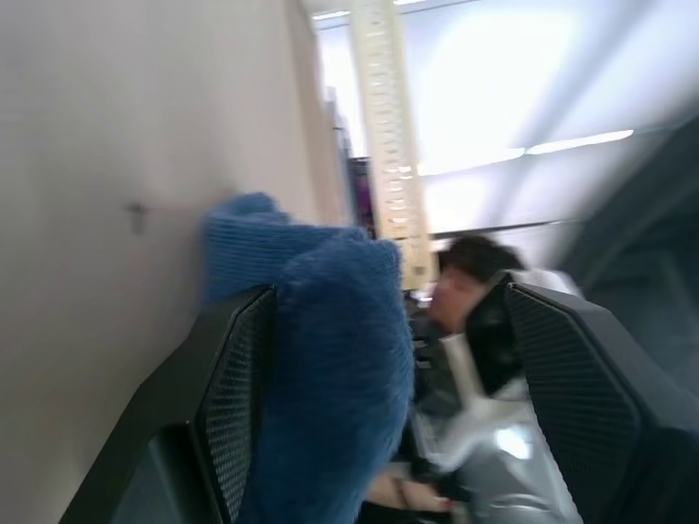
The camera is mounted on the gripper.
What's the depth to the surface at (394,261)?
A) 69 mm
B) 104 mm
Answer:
B
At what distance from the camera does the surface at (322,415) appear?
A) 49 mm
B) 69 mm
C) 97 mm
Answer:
C
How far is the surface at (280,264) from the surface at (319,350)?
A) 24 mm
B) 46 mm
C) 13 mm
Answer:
A
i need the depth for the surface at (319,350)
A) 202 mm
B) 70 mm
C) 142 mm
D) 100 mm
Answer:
D
